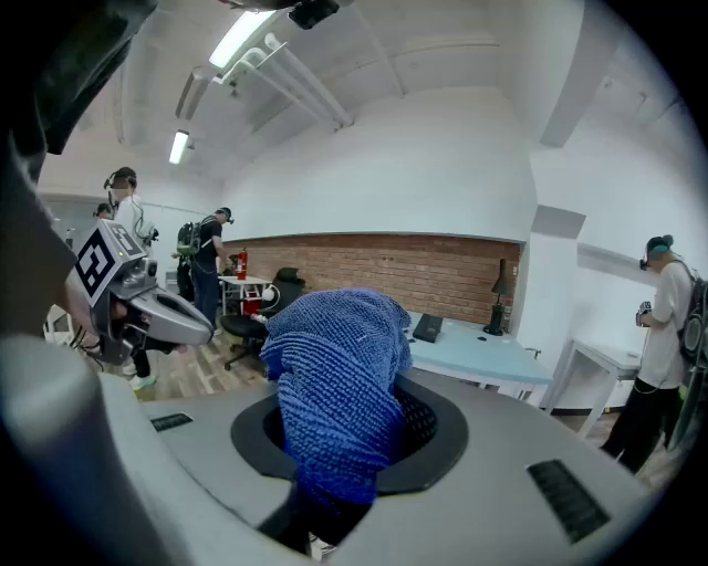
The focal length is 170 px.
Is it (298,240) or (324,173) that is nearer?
(324,173)

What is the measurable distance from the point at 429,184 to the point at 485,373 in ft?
4.22

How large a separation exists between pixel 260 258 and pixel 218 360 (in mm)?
1585

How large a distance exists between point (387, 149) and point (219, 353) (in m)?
3.01

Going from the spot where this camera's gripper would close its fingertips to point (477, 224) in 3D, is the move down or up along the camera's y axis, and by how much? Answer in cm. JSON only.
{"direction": "up", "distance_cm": 46.5}

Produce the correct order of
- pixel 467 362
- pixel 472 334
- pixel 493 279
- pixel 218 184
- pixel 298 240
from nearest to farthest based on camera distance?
pixel 467 362 < pixel 472 334 < pixel 493 279 < pixel 298 240 < pixel 218 184

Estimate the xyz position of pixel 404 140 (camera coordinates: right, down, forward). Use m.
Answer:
(0.426, -1.229, 1.167)

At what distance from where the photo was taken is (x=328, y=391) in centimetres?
6.8

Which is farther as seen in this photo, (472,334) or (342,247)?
(342,247)

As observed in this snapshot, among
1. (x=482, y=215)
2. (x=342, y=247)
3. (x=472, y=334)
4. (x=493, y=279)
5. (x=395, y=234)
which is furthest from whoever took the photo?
(x=342, y=247)

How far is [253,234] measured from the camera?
7.311ft

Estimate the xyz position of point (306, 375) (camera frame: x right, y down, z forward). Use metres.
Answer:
(-0.023, 0.044, 0.071)

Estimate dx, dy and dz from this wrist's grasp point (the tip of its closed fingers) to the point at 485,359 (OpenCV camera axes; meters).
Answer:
(0.578, 0.291, 0.480)

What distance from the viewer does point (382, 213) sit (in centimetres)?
134.2

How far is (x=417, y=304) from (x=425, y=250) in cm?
47.4

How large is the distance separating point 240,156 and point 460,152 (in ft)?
11.09

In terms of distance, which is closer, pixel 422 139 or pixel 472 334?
pixel 472 334

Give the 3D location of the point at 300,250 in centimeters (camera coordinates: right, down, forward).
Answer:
(-68.6, -39.4, 200.5)

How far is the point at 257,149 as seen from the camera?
6.657ft

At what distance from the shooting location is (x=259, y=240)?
2.39 metres

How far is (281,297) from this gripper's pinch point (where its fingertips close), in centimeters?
180.1

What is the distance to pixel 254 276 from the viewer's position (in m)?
2.51

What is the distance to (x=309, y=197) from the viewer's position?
1.69 m

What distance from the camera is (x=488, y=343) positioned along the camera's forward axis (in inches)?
29.04

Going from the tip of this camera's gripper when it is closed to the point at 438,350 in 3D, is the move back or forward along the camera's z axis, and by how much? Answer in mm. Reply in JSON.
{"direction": "forward", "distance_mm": 560}

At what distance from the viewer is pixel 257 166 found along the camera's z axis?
2.13m

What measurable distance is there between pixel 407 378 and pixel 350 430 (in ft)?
0.13
